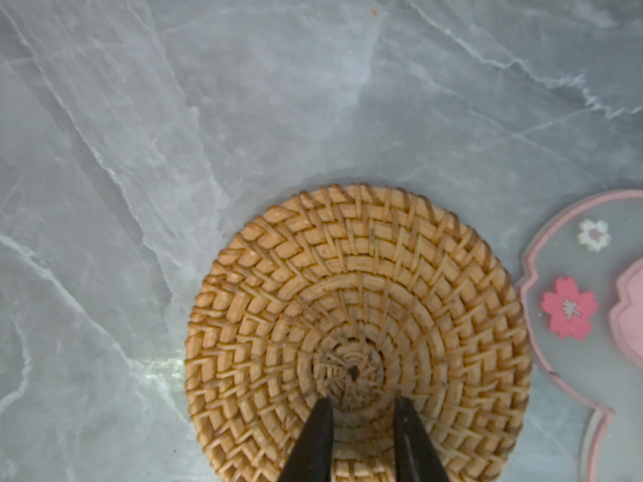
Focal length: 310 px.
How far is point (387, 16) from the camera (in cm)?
10.1
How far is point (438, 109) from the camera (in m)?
0.101
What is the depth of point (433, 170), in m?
0.101
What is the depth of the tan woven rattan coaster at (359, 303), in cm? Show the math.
True size: about 10.6 cm
Edges: (186, 353), (529, 353)
Size in the image = 529 - 186 = 343 px
Depth = focal length * true size / size in the image = 310 * 10.6 / 343 = 9.6 cm
